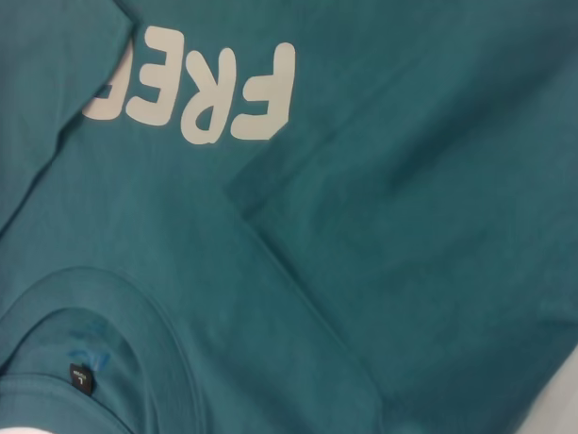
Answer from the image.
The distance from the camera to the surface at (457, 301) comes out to 0.22 m.
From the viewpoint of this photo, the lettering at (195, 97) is 0.32 m away.
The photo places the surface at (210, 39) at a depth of 0.32 m.
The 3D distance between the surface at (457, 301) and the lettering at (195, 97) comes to 0.18 m.
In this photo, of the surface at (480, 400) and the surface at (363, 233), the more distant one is the surface at (363, 233).
